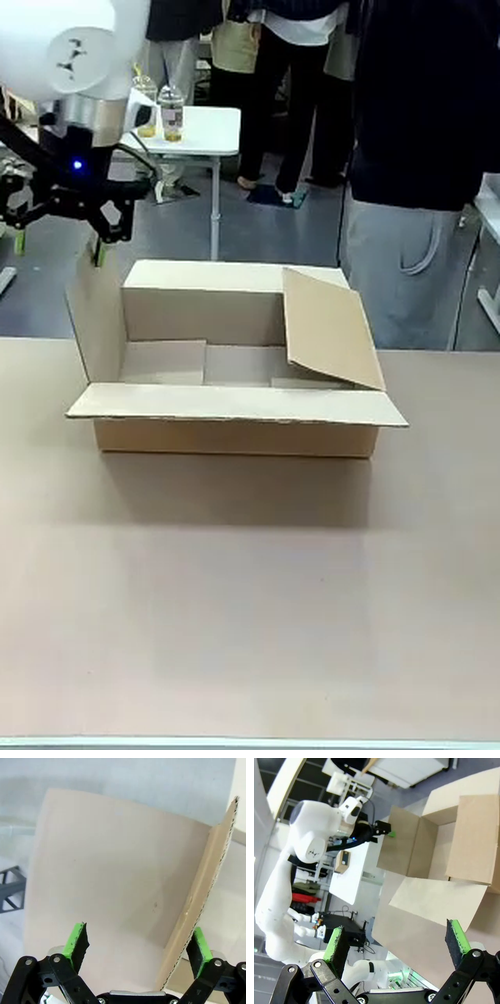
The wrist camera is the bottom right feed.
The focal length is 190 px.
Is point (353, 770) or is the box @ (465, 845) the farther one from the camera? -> point (353, 770)
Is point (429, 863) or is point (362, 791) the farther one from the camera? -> point (362, 791)
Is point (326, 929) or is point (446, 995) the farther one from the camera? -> point (326, 929)
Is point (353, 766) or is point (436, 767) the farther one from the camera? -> point (353, 766)
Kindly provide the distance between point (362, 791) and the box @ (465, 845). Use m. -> 4.50
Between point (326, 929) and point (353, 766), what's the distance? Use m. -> 2.58
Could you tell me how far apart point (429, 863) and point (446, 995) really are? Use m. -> 0.68
